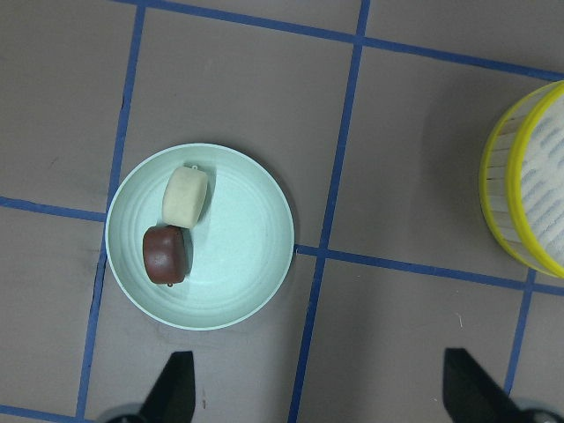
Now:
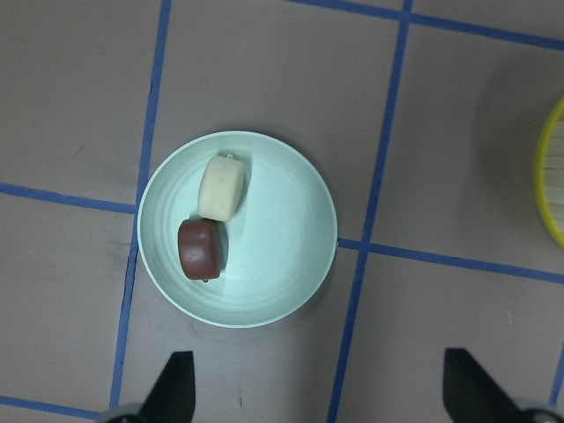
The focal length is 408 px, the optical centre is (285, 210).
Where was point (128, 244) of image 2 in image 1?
[97, 251]
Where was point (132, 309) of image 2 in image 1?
[100, 313]
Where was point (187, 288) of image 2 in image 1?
[152, 293]
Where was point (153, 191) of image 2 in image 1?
[121, 199]
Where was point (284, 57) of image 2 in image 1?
[245, 77]
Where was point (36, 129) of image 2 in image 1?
[13, 142]
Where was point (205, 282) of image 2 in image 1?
[170, 286]
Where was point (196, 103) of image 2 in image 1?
[163, 118]
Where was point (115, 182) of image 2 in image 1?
[87, 192]
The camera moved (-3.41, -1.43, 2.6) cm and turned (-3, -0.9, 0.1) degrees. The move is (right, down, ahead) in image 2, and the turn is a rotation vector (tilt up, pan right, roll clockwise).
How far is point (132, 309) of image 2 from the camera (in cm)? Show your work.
In image 1: (100, 313)
Lens distortion: small
With the camera's turn undone = (100, 313) rotated by (3, 0.9, -0.1) degrees = (110, 290)
Shift in x = 110 - 132 = -22 px
Pixels from centre = 110 - 285 = -175 px
Depth = (focal length * move right - pixels from centre * move ahead) / shift = (408 * (-3.41) - (-175) * 2.6) / (-22) = (-1391.28 - (-455)) / (-22) = -936.28 / (-22) = 42.6 cm
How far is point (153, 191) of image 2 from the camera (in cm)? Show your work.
In image 1: (121, 199)
Lens distortion: small
With the camera's turn undone = (121, 199) rotated by (3, 0.9, -0.1) degrees = (128, 178)
Shift in x = 128 - 153 = -25 px
Pixels from centre = 128 - 285 = -157 px
Depth = (focal length * move right - pixels from centre * move ahead) / shift = (408 * (-3.41) - (-157) * 2.6) / (-25) = (-1391.28 - (-408.2)) / (-25) = -983.08 / (-25) = 39.3 cm
